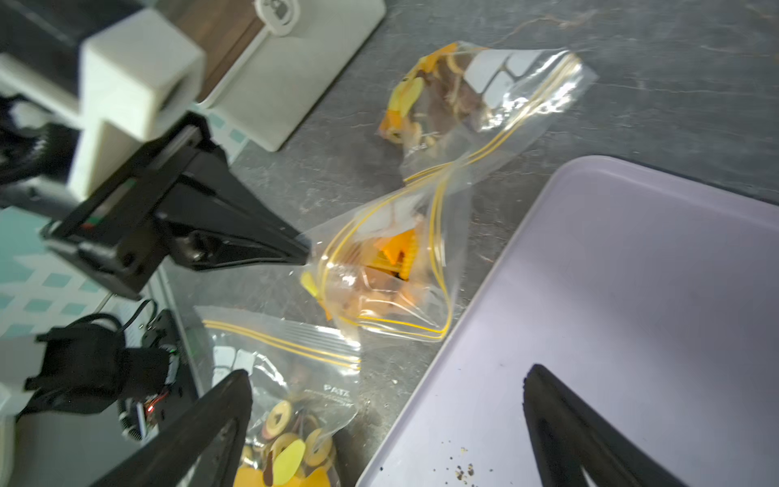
Operator: Please say if the ziploc bag at pixel [477, 100] is on the left or right of the tool.
Robot: To line up with the ziploc bag at pixel [477, 100], the gripper must shift right.
Operator: From the tips of the fingers, how far forward along the approach axis is the ziploc bag at pixel [477, 100]? No need to be exact.
Robot: The forward distance from the fingertips along the tool axis to the ziploc bag at pixel [477, 100] is 23cm.
Operator: in my own camera frame should I move up or down so I'm pointing straight at the ziploc bag at pixel [477, 100]
Robot: For the jaws to point directly at the ziploc bag at pixel [477, 100], the camera frame direction is up.
